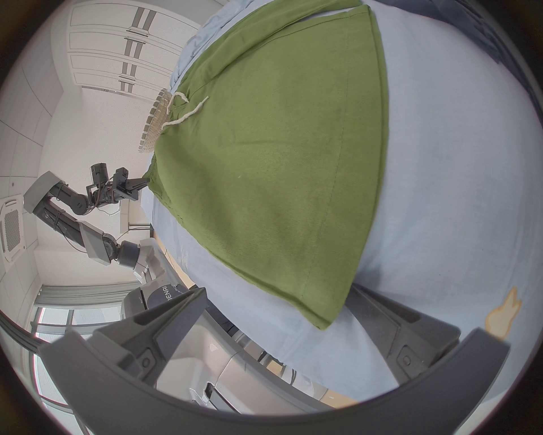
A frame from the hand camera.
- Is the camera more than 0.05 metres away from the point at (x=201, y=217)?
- yes
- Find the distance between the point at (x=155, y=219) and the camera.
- 0.372 metres
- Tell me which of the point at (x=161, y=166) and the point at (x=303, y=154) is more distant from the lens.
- the point at (x=161, y=166)
